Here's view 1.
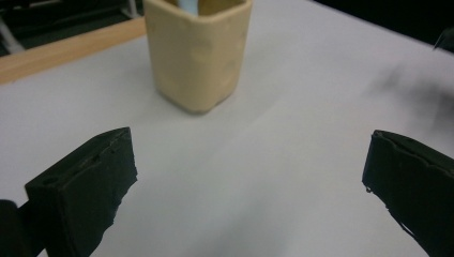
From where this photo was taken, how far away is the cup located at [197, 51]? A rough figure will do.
202 mm.
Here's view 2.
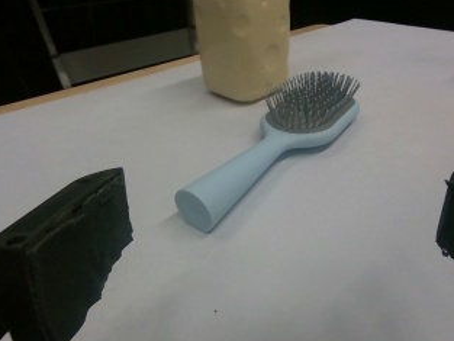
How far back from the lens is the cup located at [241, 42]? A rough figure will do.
310 mm.
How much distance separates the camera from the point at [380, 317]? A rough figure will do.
144 mm.
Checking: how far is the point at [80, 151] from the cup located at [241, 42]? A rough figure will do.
184 mm.
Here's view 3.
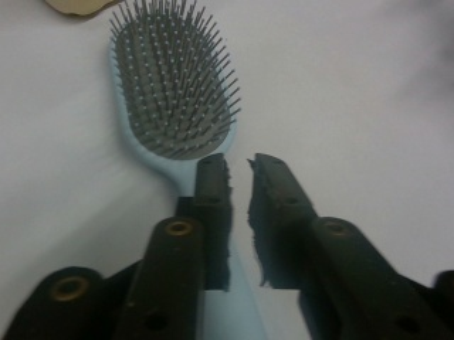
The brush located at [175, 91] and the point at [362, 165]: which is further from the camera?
The point at [362, 165].
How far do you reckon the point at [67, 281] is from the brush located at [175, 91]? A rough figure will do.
139 mm.
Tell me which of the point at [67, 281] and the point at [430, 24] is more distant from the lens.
The point at [430, 24].
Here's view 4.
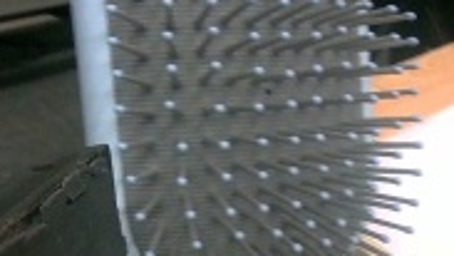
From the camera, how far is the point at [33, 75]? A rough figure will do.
1791 mm.
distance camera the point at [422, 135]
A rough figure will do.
374 mm.
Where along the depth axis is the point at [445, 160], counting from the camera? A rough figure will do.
349 mm.
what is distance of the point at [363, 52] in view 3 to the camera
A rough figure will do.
261 mm.
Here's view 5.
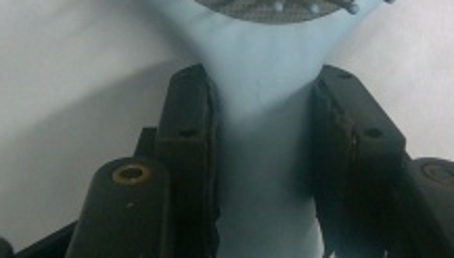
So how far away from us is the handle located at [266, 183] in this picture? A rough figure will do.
90 mm.
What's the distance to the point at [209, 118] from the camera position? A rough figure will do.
82 mm.
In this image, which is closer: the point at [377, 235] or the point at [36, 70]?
The point at [377, 235].
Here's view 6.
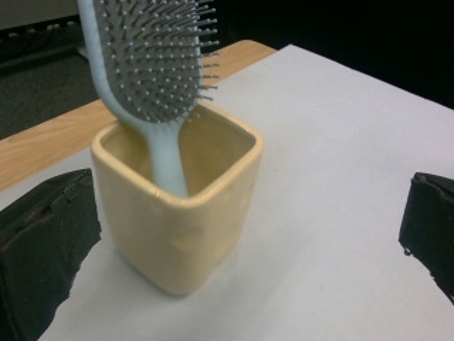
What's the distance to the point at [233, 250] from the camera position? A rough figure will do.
259 mm.
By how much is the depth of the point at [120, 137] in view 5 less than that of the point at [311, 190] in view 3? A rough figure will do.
100 mm.
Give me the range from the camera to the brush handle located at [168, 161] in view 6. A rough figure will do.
203 mm.
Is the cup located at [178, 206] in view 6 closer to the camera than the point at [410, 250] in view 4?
Yes.
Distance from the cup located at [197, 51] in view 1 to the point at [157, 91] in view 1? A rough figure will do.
103 mm.
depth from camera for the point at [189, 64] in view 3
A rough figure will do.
185 mm.
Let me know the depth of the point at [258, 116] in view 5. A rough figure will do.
88 mm.
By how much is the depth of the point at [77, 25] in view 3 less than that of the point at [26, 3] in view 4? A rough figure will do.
1364 mm.
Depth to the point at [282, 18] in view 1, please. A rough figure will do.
481 mm.
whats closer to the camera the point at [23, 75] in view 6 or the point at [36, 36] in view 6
The point at [23, 75] in view 6.
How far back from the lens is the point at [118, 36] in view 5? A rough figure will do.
104 mm.
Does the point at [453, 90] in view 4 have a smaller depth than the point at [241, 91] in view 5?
No.
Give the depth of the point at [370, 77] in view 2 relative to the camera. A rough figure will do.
394 mm.
